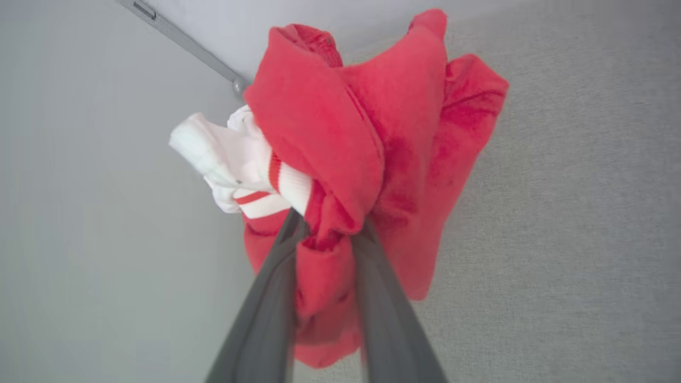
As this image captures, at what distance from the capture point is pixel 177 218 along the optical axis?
0.432m

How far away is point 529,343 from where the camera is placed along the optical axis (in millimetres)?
236

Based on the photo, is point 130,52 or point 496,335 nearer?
point 496,335

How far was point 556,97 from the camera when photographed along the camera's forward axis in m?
0.265

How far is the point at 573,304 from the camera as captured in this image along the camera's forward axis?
228 millimetres

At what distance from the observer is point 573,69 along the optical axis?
0.266 m

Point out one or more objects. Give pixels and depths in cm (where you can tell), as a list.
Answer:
- garment [372,154]
- thin metal strip [180,40]: 46.4 cm

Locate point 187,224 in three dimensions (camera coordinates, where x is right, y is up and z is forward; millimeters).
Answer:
(-265, -72, 448)

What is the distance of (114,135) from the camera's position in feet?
1.159

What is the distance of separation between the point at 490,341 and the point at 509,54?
31.1 cm

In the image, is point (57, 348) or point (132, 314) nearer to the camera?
point (57, 348)

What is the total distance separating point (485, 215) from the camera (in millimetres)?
266

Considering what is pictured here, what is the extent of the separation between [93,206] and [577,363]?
21.91 inches

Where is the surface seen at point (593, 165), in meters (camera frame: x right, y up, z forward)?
(0.243, 0.017, 0.241)

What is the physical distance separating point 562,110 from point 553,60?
6.2cm

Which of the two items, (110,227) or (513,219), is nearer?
(513,219)

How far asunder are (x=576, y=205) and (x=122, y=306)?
21.32 inches

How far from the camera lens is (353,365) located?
29.2cm
